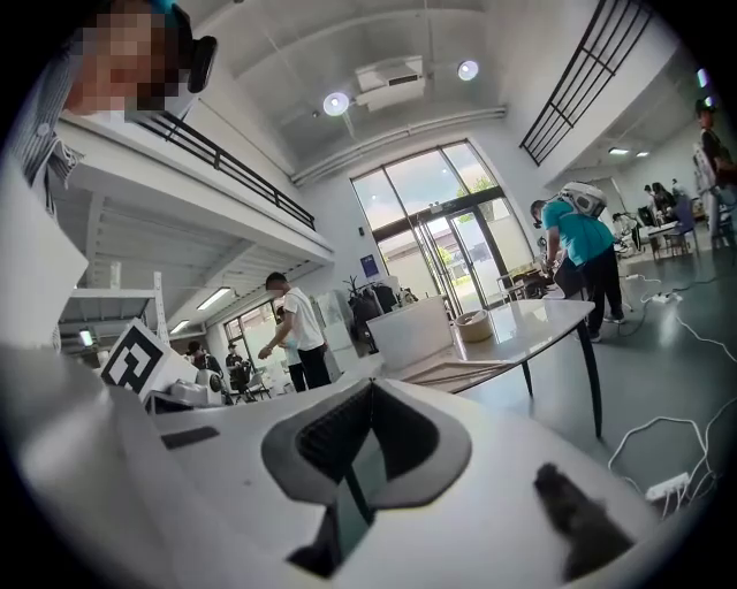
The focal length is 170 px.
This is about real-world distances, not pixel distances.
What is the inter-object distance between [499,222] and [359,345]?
442.1 cm

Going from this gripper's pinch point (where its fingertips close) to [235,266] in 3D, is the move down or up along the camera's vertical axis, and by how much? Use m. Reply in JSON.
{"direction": "up", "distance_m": 0.601}

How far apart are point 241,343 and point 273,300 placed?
79.61 inches

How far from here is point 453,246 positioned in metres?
3.812

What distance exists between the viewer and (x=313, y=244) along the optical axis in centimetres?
330.4

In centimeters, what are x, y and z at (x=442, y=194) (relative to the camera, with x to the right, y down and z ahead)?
(174.7, -252.1, 384.1)

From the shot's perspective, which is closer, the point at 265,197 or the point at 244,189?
the point at 244,189

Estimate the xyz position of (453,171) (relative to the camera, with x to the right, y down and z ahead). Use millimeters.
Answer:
(2111, -3260, 3785)

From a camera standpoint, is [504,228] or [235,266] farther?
[504,228]

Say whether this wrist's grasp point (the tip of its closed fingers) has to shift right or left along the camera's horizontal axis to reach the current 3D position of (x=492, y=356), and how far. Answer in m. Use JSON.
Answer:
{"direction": "right", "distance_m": 0.414}

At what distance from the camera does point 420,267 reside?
12.889 feet

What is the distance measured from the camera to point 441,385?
19.01 inches

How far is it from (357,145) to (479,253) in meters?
3.924

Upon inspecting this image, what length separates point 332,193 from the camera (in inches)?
160.55

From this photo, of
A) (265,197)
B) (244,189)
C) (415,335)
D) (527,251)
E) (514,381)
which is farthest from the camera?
(527,251)

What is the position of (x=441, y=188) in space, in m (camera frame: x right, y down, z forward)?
(1.742, -2.732, 3.849)

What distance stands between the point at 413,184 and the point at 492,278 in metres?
3.052

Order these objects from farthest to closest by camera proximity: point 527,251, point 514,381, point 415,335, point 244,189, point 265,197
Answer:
point 527,251, point 265,197, point 244,189, point 514,381, point 415,335

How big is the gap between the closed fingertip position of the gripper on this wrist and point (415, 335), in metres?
0.661

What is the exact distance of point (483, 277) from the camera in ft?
11.942

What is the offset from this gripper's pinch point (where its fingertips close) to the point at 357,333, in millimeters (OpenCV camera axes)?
(-306, 711, 3333)

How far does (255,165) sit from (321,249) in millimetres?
2210

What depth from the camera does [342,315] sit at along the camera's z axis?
346.9cm

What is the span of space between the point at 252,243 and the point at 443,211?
398.7 cm

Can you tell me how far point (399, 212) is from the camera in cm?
402.1

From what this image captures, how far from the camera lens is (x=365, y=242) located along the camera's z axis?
12.722ft

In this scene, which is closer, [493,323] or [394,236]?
[493,323]
